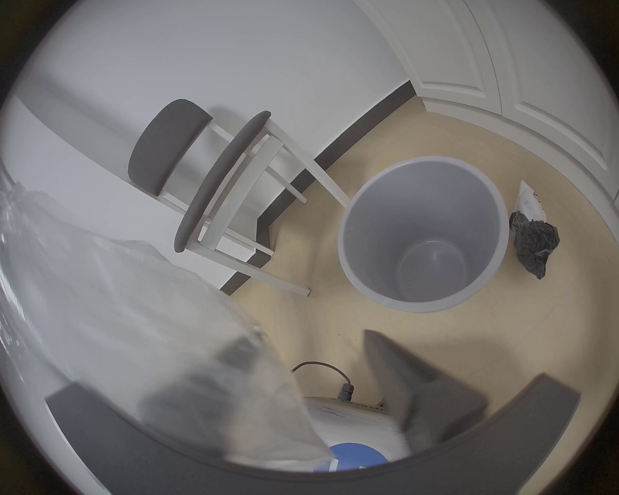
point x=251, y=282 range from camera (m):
0.91
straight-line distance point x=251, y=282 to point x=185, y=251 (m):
0.40
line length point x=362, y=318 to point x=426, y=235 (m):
0.26
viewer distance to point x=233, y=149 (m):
0.30
